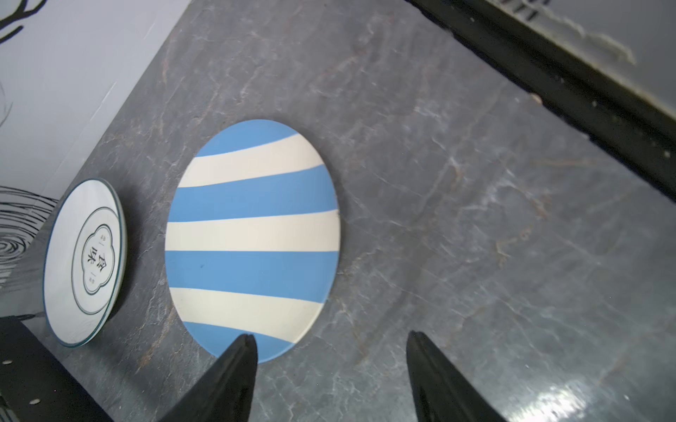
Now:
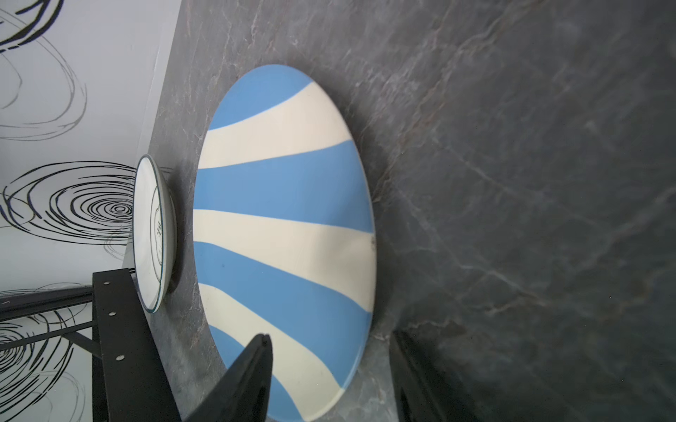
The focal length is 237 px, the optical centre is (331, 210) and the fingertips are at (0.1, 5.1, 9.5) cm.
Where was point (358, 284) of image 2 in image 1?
[329, 240]
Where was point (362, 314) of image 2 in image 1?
[332, 256]
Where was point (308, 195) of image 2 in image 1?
[289, 197]
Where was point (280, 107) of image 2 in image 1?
[270, 144]
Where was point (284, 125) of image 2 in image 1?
[274, 156]
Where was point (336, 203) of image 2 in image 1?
[313, 198]
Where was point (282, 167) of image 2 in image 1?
[272, 181]
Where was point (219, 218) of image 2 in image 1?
[198, 227]
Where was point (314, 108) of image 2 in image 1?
[297, 146]
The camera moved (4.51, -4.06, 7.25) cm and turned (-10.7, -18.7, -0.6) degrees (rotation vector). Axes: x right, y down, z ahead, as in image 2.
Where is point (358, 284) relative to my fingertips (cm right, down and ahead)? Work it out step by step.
In image 1: (329, 240)
Lens distortion: small
Without the rotation = (329, 240) rotated by (10.7, 18.7, 0.6) degrees = (409, 196)
Parallax in y = 196 − 284 = -88 px
Pixels from centre = 196 − 210 = -14 px
Depth = (focal length × move down − pixels from centre × move ahead) / parallax = (237 × (-4.06) − (-14) × 7.25) / (-88) = (-962.22 − (-101.5)) / (-88) = -860.72 / (-88) = 9.8 cm
Right of the camera ≈ 1.1 cm
Down from the camera ≈ 2.8 cm
Offset = (right, down, depth) − fingertips = (1.1, 2.8, 9.8) − (0.1, 5.1, 9.5) = (1.0, -2.3, 0.3) cm
Between the fingers? no
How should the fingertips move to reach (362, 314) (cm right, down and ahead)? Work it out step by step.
In image 1: (332, 256)
Lens distortion: small
Without the rotation = (332, 256) rotated by (10.7, 18.7, 0.6) degrees = (411, 213)
Parallax in y = 213 − 314 = -101 px
Pixels from centre = 213 − 210 = 3 px
Depth = (focal length × move down − pixels from centre × move ahead) / parallax = (237 × (-4.06) − 3 × 7.25) / (-101) = (-962.22 − 21.75) / (-101) = -983.97 / (-101) = 9.7 cm
Right of the camera ≈ 1.3 cm
Down from the camera ≈ 4.0 cm
Offset = (right, down, depth) − fingertips = (1.3, 4.0, 9.7) − (0.1, 5.1, 9.5) = (1.2, -1.1, 0.2) cm
Between the fingers? maybe
